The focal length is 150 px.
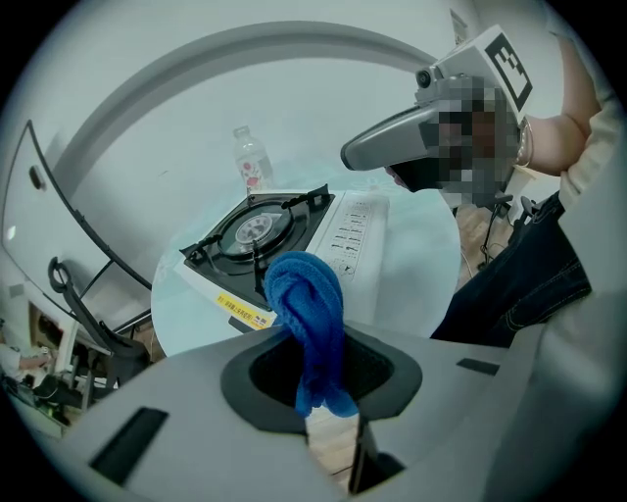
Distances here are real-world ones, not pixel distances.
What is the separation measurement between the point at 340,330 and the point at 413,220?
31.9cm

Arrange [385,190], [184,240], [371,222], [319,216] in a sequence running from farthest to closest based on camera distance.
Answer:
[184,240]
[385,190]
[319,216]
[371,222]

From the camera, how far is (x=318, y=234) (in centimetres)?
19.1

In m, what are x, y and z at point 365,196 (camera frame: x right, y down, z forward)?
(0.085, -0.089, 0.231)

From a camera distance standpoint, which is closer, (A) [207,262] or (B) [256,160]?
(A) [207,262]

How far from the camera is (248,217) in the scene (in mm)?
261

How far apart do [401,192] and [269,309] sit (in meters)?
0.44

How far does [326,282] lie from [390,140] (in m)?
0.11

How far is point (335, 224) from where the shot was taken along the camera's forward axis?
19.8cm

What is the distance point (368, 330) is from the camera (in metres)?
0.09

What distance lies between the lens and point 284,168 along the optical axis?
701mm

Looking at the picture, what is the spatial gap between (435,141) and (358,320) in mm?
149

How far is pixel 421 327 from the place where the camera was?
0.16 meters

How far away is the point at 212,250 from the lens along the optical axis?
0.22 metres

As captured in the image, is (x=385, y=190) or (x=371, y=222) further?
(x=385, y=190)

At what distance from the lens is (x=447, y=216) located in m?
0.28

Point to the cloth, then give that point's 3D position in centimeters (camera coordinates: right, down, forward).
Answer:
[308,323], at (-0.4, 4.3, 8.1)

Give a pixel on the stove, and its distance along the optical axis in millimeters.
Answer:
(285, 241), 198 millimeters

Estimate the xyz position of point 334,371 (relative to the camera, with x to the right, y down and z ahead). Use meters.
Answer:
(0.012, 0.073, 0.074)
